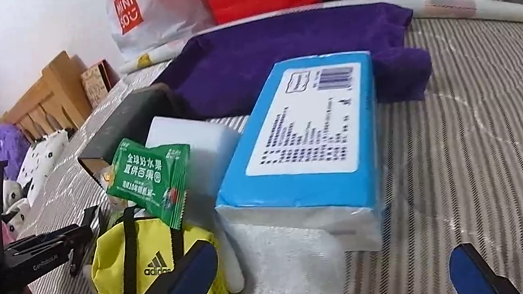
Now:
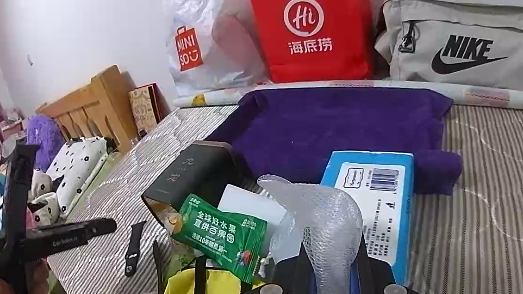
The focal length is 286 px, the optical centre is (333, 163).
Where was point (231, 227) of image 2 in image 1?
[157, 163]
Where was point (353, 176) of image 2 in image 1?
[298, 80]
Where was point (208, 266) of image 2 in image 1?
[137, 216]
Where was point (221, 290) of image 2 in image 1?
[153, 245]
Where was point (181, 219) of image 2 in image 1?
[113, 170]
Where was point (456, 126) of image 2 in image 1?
[419, 37]
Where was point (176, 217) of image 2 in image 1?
[109, 171]
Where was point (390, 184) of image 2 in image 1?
[343, 81]
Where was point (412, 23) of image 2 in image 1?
out of view
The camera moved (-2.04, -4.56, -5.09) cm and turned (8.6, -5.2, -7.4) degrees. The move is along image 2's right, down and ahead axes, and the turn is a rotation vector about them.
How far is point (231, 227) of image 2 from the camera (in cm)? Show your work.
Match in image 1: (157, 163)
Lens distortion: too large to triangulate
Estimated depth ≈ 24.2 cm
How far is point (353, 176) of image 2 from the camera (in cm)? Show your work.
Match in image 1: (298, 80)
Lens distortion: small
Corrected for the turn = (298, 80) rotated by (-8.6, 5.2, 7.4) degrees = (333, 123)
Shift in y = 123 − 176 = -53 px
Pixels from centre = 123 − 163 = -40 px
Depth = (focal length × move down − pixels from centre × move ahead) ÷ shift = (286 × (-4.56) − (-40) × (-5.09)) ÷ (-53) = (-1304.16 − 203.6) ÷ (-53) = -1507.76 ÷ (-53) = 28.4 cm
